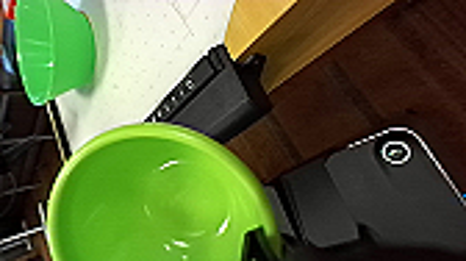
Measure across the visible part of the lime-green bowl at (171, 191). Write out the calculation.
Real span ≈ 12.1 cm
Opposite edges: (54, 191), (262, 191)
Apparent span = 262 - 54 = 208 px
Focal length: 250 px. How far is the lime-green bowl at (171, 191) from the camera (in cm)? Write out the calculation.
Distance from the camera = focal length * real span / apparent span = 250 * 12.1 / 208 = 14.5 cm
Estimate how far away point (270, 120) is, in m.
1.118
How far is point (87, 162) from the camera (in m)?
0.140
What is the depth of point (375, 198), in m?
0.611
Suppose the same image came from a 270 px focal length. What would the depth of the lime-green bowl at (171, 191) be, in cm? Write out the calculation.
Distance from the camera = focal length * real span / apparent span = 270 * 12.1 / 208 = 15.7 cm
